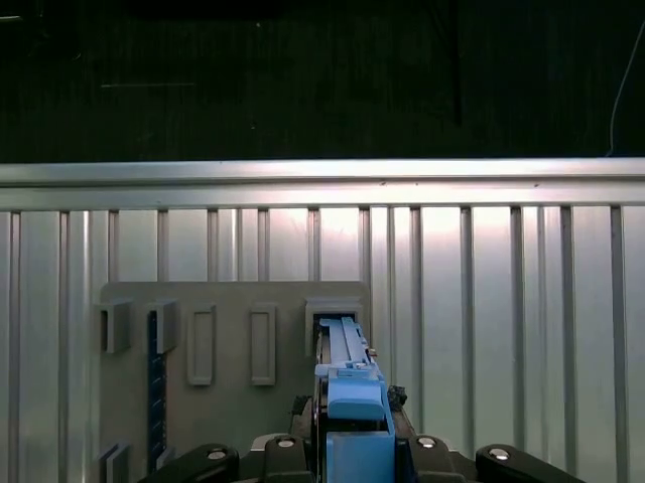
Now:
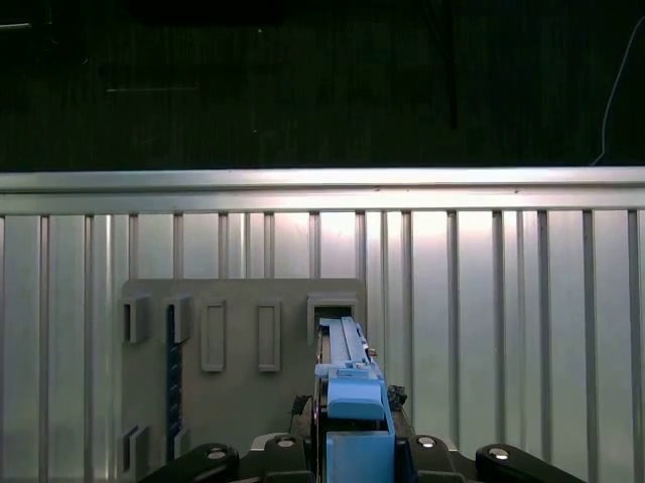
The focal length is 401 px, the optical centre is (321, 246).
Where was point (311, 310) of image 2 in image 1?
[310, 317]
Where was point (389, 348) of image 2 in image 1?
[396, 356]
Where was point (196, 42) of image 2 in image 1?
[192, 37]
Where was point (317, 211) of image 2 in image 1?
[317, 207]
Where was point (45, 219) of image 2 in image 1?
[16, 216]
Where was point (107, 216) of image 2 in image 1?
[84, 213]
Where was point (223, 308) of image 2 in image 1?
[212, 314]
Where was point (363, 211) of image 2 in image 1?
[367, 207]
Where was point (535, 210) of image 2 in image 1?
[558, 206]
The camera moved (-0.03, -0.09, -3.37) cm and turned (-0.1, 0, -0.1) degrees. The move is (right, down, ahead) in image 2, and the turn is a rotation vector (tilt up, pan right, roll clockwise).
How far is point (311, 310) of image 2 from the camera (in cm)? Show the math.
Match in image 1: (310, 317)
Lens distortion: small
With the camera's turn undone = (310, 317) rotated by (0.1, 0, 0.1) degrees = (310, 316)
Parallax in y = 316 - 310 = 6 px, too small to triangulate
Depth by eye: about 30.1 cm
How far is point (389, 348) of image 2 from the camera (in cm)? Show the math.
Match in image 1: (396, 356)
Lens distortion: small
With the camera's turn undone = (396, 356) rotated by (0.1, 0, 0.1) degrees = (396, 355)
Parallax in x = 396 - 389 = 7 px, too small to triangulate
Depth by eye: about 34.4 cm
